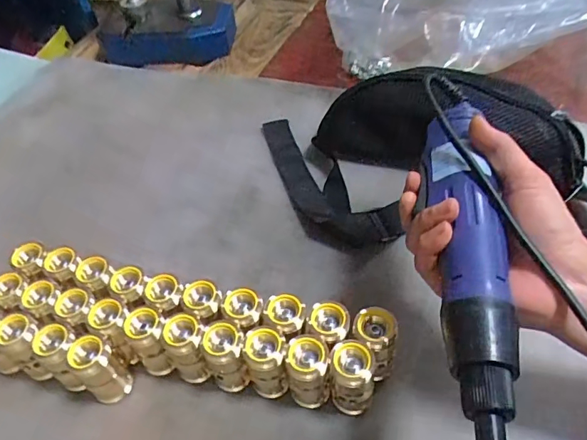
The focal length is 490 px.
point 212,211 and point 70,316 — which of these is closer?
point 70,316

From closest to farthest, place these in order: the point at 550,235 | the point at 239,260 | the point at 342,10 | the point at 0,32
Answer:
the point at 550,235
the point at 239,260
the point at 342,10
the point at 0,32

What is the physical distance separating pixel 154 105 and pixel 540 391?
50.9 cm

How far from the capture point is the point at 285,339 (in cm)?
36.0

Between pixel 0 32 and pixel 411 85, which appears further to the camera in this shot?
pixel 0 32

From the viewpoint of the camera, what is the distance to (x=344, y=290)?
0.449 metres

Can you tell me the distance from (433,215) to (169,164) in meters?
0.356

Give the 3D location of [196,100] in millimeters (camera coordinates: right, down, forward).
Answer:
(-125, -154, 624)

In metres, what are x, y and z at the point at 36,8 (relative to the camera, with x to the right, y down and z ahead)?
(-0.724, -0.598, 1.369)

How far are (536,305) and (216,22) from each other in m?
0.618

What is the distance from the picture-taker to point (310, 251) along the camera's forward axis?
473 millimetres

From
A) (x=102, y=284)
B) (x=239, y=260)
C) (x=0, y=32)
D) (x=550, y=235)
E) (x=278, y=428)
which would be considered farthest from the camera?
(x=0, y=32)

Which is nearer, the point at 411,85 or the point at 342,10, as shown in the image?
the point at 411,85

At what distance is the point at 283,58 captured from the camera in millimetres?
736

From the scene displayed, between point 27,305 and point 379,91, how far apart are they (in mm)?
383

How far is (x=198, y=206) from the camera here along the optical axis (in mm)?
513

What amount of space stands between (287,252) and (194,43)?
1.375 feet

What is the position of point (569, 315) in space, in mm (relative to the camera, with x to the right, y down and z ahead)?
(151, 52, 265)

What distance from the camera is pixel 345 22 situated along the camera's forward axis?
607 mm

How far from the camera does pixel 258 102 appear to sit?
620 mm

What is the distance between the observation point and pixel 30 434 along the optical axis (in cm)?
37.4

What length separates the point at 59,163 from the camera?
1.895ft

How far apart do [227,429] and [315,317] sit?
0.347 feet
